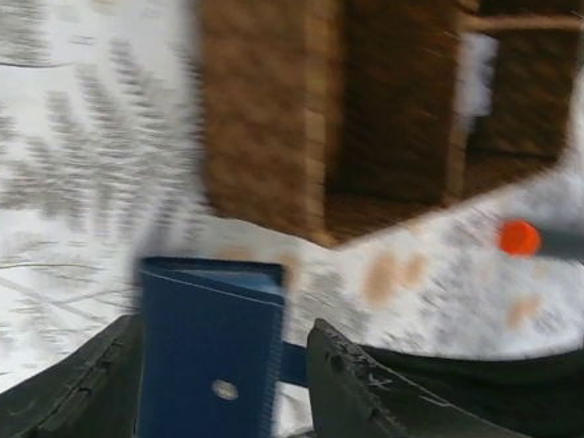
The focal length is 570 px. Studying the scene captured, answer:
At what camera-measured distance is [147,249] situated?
0.276 m

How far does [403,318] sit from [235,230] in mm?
200

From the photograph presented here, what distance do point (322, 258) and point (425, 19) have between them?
0.501 feet

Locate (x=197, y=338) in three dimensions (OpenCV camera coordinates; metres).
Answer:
(-0.044, 0.056, 0.260)

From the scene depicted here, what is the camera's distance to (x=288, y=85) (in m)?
0.236

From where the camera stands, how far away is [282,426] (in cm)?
38.0

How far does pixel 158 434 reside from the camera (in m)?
0.275

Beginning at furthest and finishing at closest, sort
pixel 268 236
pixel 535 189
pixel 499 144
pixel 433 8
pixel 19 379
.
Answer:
pixel 535 189 > pixel 499 144 > pixel 268 236 > pixel 433 8 > pixel 19 379

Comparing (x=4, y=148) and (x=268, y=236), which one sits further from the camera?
(x=268, y=236)

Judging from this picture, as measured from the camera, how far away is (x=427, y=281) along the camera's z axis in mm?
473

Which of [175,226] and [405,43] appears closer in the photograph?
[175,226]

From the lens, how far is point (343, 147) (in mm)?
363

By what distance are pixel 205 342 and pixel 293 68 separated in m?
0.127

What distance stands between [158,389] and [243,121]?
0.444 feet

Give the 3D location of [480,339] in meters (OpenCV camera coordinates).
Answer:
(0.181, 0.118, 0.570)

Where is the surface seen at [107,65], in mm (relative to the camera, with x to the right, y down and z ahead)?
(-80, -67, 244)

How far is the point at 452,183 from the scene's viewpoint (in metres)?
0.316

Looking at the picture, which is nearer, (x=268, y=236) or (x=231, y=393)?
(x=231, y=393)

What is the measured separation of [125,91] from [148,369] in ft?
0.434

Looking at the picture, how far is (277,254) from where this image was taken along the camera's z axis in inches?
13.47

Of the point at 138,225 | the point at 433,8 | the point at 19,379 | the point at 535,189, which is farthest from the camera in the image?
the point at 535,189

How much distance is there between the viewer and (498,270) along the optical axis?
0.564 meters

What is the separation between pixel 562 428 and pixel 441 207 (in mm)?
136
